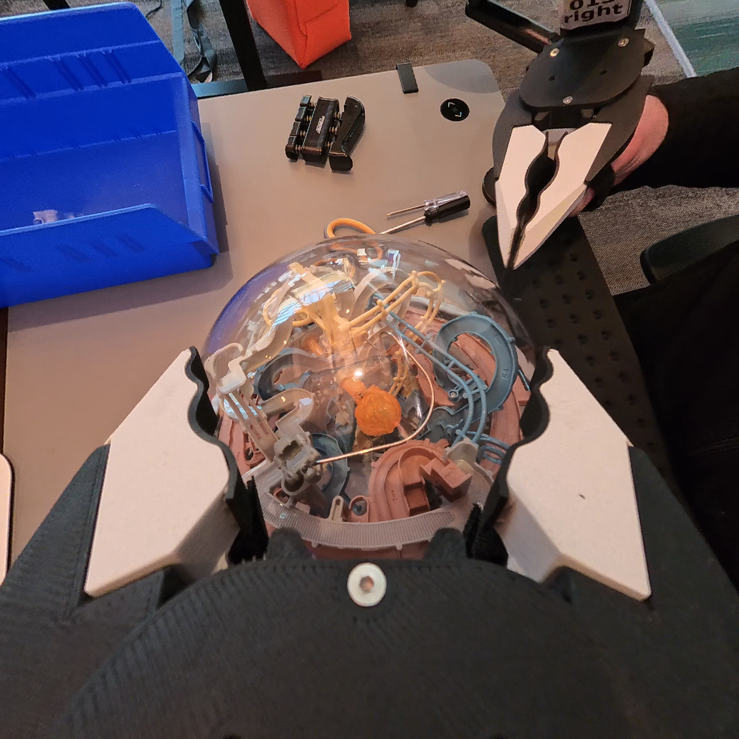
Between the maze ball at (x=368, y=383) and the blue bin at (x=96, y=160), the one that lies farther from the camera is the blue bin.
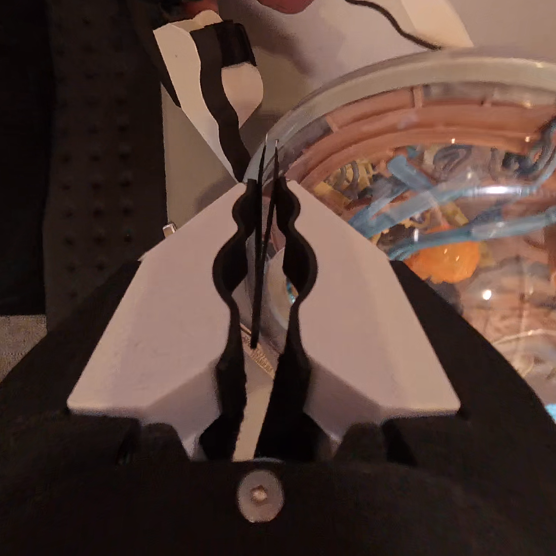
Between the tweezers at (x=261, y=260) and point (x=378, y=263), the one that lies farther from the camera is the tweezers at (x=261, y=260).
